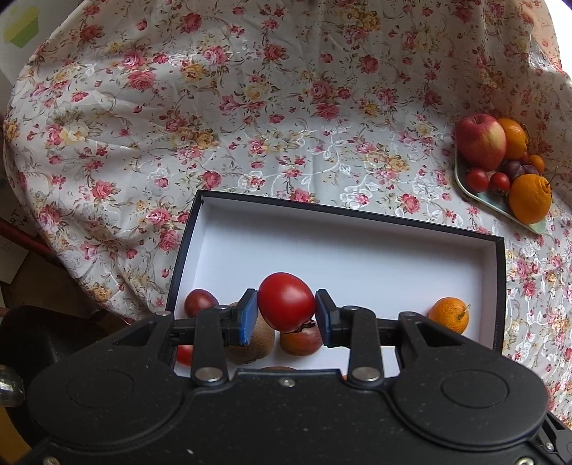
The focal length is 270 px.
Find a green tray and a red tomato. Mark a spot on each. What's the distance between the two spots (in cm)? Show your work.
Green tray: pixel (493, 200), depth: about 28.1 cm
Red tomato: pixel (286, 304), depth: about 14.0 cm
Gap across the image: about 28.9 cm
Depth gap = 28.1 - 14.0 = 14.1 cm
Total distance = sqrt(gap across the image^2 + depth gap^2) = sqrt(28.9^2 + 14.1^2) = 32.2 cm
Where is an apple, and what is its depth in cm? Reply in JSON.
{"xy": [481, 139], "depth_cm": 24.5}
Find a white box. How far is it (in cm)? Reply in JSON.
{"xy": [390, 265], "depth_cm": 25.0}
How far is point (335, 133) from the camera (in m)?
0.325
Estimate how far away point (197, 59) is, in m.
0.228
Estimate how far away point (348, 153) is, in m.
0.309
